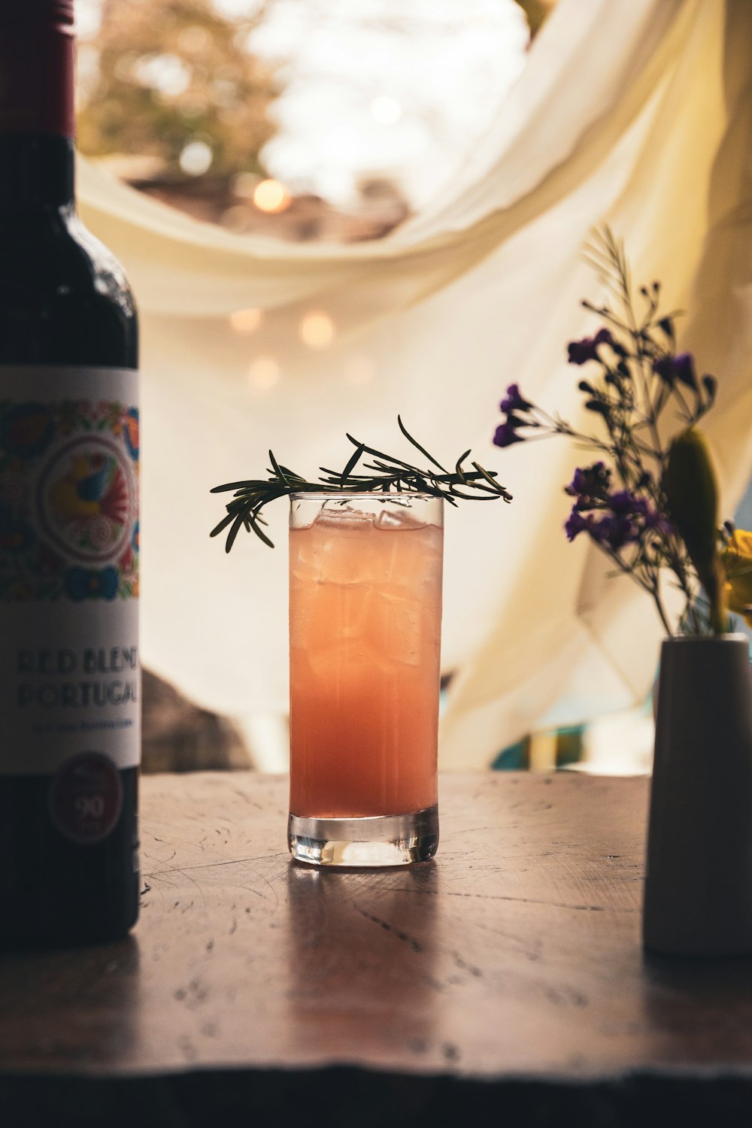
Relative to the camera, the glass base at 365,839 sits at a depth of 0.71 meters.
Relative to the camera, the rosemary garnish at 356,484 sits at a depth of 0.73 meters.
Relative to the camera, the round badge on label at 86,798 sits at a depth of 0.60 meters.
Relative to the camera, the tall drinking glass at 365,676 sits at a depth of 0.71 meters.
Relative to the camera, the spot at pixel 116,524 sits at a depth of 0.61 meters.
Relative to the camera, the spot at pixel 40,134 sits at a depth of 0.61 meters.
